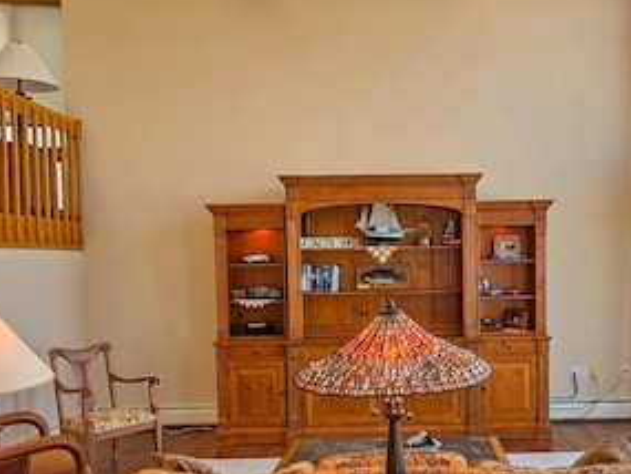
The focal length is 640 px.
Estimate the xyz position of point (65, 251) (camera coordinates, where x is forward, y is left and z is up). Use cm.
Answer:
(575, 209, -15)

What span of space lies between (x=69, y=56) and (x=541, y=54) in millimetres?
4210

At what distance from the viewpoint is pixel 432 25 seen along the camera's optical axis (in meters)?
5.85

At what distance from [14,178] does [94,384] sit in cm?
197

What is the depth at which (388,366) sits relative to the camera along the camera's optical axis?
5.07 ft

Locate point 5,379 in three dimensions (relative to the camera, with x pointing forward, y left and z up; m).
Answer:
(2.18, 0.99, -0.47)

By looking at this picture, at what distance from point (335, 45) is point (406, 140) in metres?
1.06

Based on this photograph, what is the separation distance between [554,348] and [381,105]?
2728 mm

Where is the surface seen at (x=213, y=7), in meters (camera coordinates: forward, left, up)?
(6.06, 0.86, 2.01)

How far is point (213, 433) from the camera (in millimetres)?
5667

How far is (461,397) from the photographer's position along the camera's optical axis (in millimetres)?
5084

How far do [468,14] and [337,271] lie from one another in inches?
102

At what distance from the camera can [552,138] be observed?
570 centimetres

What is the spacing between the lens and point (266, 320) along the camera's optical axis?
19.0ft

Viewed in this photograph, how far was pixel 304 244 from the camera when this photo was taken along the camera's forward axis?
5407 millimetres

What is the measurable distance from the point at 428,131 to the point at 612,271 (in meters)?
2.11

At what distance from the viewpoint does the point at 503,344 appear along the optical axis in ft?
16.7

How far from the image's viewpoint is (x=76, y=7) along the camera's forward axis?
616cm
